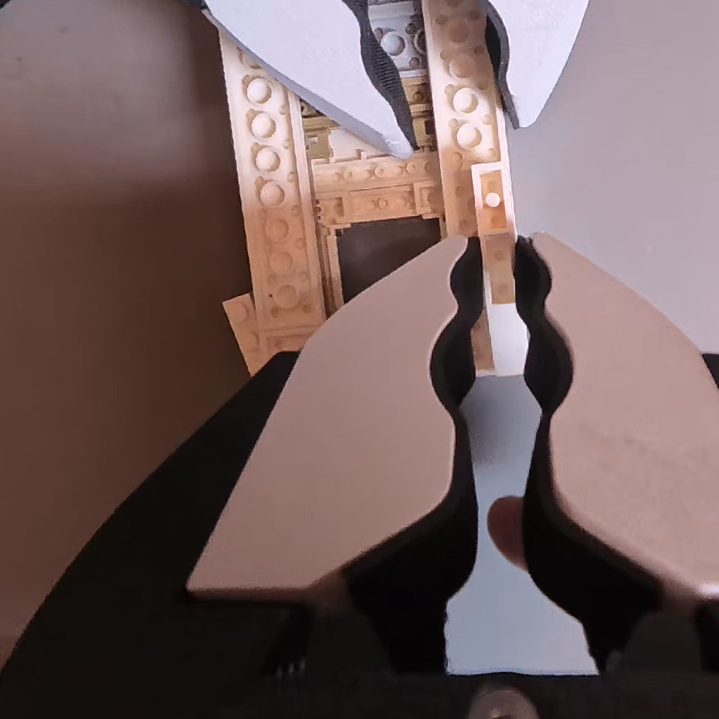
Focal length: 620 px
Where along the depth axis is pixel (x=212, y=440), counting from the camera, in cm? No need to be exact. 9 centimeters
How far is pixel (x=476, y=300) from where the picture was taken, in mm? 118 millimeters
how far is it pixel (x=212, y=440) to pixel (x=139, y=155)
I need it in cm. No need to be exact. 12 centimeters
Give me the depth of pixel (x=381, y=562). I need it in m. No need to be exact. 0.07 meters
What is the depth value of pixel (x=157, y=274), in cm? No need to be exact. 19 centimeters
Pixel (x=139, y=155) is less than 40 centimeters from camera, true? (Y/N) Y
